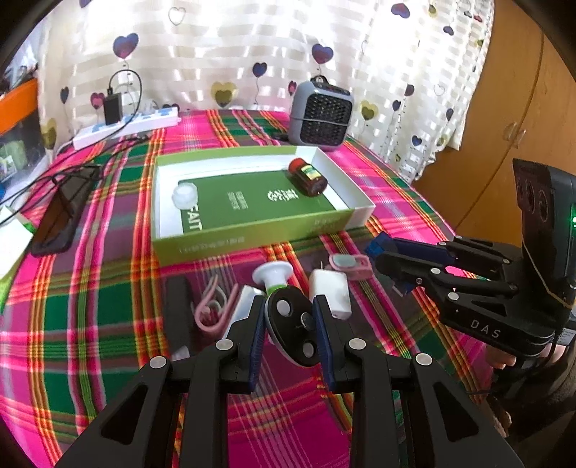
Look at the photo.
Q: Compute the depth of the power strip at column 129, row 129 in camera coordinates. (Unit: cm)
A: 32.4 cm
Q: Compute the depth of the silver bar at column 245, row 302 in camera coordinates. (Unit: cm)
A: 16.5 cm
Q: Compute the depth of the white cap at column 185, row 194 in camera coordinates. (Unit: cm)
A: 21.2 cm
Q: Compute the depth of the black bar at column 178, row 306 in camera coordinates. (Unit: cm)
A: 13.4 cm
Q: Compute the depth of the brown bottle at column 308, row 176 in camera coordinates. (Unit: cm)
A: 26.8 cm
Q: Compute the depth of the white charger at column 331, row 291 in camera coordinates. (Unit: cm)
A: 17.6 cm
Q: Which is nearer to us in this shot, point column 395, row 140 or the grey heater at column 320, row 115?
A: the grey heater at column 320, row 115
